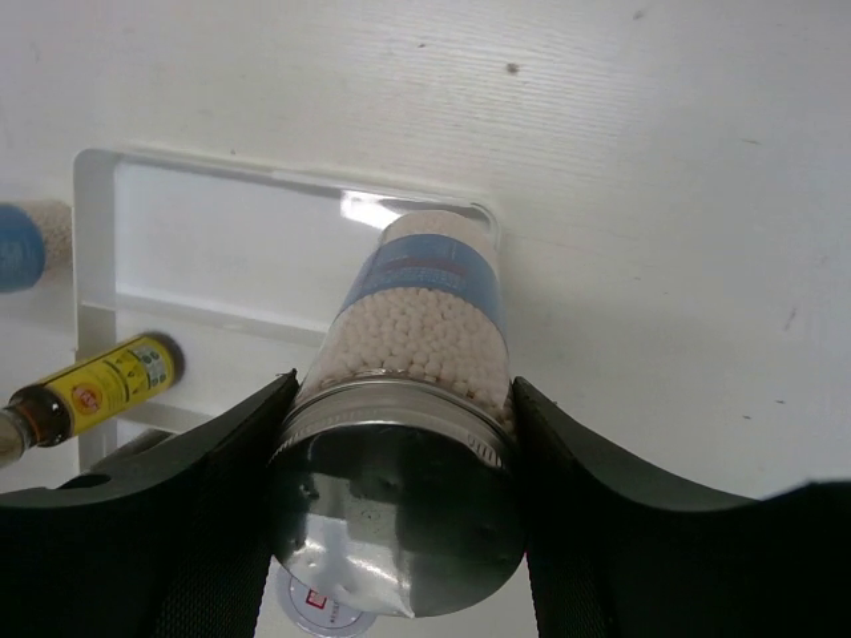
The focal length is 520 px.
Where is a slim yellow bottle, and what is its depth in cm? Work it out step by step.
Pixel: (51, 411)
Opposite edges: (71, 367), (97, 422)
Size in the image = sqrt((97 - 71)**2 + (422 - 367)**2) = 61 px
Physical size ~ 3.5 cm
Depth = focal length * physical size / size in the image = 520 * 3.5 / 61 = 29.8 cm
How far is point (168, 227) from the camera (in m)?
0.354
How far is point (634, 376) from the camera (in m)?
0.341
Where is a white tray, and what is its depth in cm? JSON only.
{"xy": [232, 258], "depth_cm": 35.3}
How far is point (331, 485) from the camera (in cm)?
10.4
